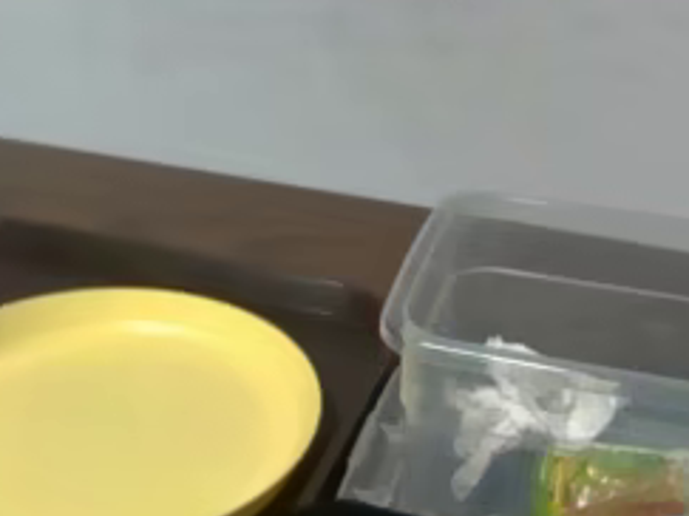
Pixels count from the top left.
Q1. The spot at pixel (165,26) — depth? Measure in meters.
A1. 0.644 meters.

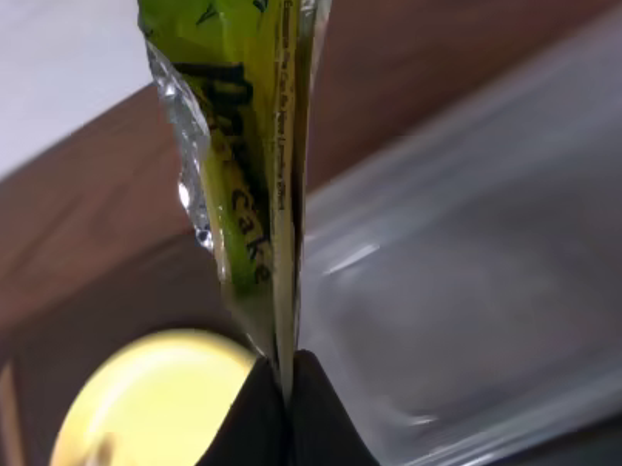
Q2. The spot at pixel (91,355) — depth? Measure in meters.
A2. 0.367 meters.

